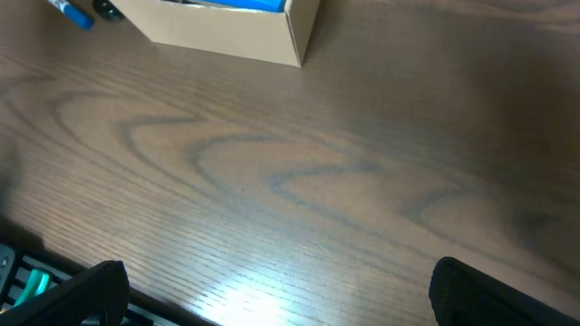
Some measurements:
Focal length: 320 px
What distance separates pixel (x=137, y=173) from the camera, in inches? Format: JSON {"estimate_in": 14.2}
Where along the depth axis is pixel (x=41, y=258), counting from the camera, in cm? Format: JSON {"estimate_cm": 35.5}
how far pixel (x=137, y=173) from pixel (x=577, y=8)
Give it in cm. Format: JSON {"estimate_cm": 48.4}
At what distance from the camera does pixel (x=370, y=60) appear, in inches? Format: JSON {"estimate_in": 13.7}
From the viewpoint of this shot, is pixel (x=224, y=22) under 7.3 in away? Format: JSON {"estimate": false}
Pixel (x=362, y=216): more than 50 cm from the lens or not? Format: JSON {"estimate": false}
